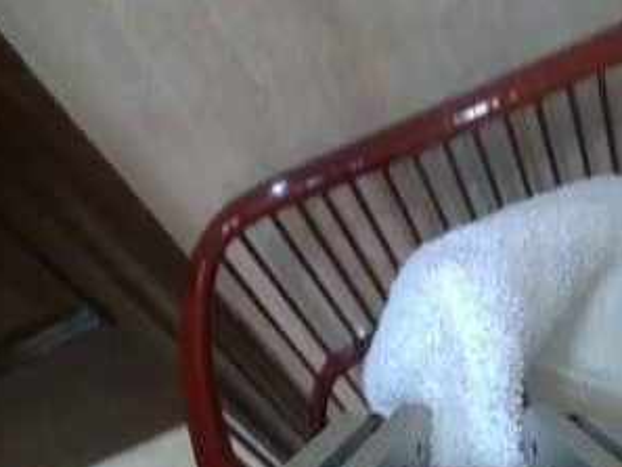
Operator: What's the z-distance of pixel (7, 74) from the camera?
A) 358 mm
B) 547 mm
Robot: A
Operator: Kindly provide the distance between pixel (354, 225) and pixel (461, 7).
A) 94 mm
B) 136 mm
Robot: B
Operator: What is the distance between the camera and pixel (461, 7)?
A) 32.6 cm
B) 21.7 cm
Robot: A
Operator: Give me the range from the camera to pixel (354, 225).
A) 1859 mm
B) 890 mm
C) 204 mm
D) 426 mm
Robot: D
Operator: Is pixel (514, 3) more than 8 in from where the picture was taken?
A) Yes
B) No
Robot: A
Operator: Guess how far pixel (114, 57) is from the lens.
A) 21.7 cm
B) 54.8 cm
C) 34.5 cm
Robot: C
